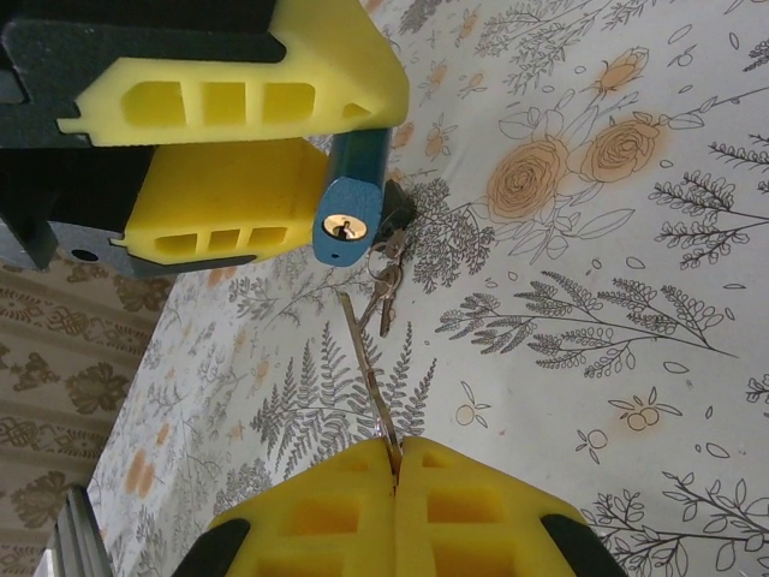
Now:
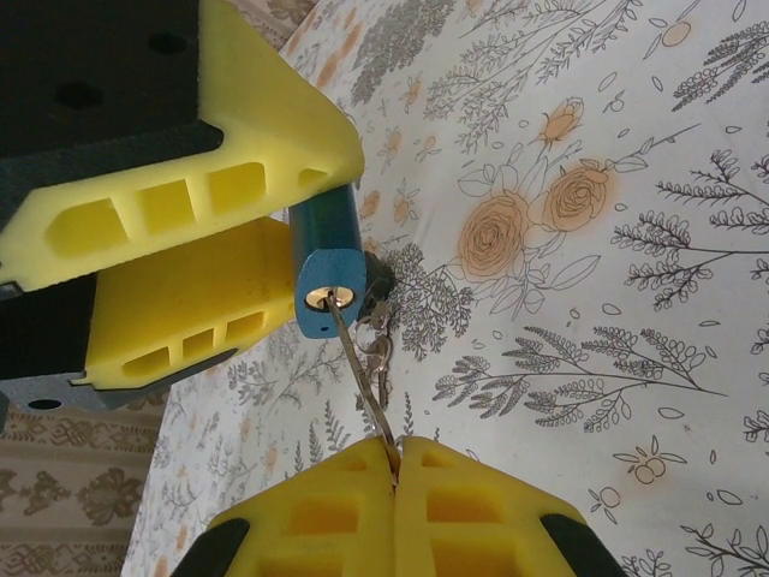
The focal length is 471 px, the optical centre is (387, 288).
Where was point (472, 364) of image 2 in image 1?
[482, 302]
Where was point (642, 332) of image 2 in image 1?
[662, 288]
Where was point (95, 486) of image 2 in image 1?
[83, 376]
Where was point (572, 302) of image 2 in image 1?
[596, 252]
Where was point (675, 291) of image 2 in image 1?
[706, 252]
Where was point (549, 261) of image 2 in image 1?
[580, 210]
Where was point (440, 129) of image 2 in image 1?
[489, 66]
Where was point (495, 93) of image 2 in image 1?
[556, 35]
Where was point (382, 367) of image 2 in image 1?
[389, 295]
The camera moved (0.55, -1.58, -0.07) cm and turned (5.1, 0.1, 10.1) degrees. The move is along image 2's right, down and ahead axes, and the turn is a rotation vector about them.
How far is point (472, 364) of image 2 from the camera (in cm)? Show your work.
Match in image 1: (482, 302)
Lens distortion: small
With the camera's turn undone = (482, 302) rotated by (-5.1, -0.1, -10.1) degrees = (486, 327)
Shift in y = 327 - 364 = -37 px
Pixels from centre = 327 - 288 = 39 px
Depth = (focal length * move down - pixels from centre * move ahead) / shift = (471 * (-1.58) - 39 * (-0.07)) / (-37) = (-744.18 - (-2.73)) / (-37) = -741.45 / (-37) = 20.0 cm
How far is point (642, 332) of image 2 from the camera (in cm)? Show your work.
Match in image 1: (662, 288)
Lens distortion: small
With the camera's turn undone = (662, 288) rotated by (-5.1, -0.1, -10.1) degrees = (660, 282)
Shift in y = 282 - 332 = -50 px
Pixels from centre = 282 - 288 = -6 px
Depth = (focal length * move down - pixels from centre * move ahead) / shift = (471 * (-1.58) - (-6) * (-0.07)) / (-50) = (-744.18 - 0.42) / (-50) = -744.6 / (-50) = 14.9 cm
